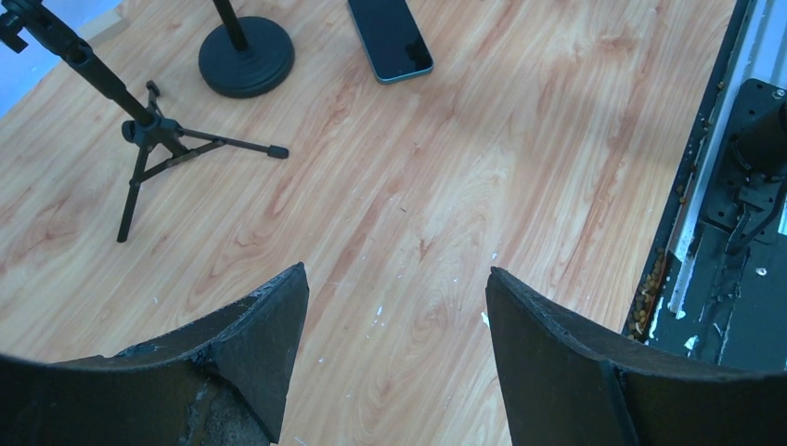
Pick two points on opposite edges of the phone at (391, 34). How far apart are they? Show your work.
Actual size ≈ 6.9 cm
Endpoints: (364, 45), (416, 26)
Size in the image = √((416 − 364)² + (45 − 26)²) = 55 px
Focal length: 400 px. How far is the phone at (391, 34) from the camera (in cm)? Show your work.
Distance from the camera = focal length × actual size ÷ size in the image = 400 × 6.9 ÷ 55 = 50.2 cm
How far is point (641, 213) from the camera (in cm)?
41.7
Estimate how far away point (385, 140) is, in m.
0.446
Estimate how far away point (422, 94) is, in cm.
46.7
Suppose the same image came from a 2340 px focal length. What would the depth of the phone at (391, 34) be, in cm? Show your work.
Distance from the camera = focal length × actual size ÷ size in the image = 2340 × 6.9 ÷ 55 = 293.6 cm
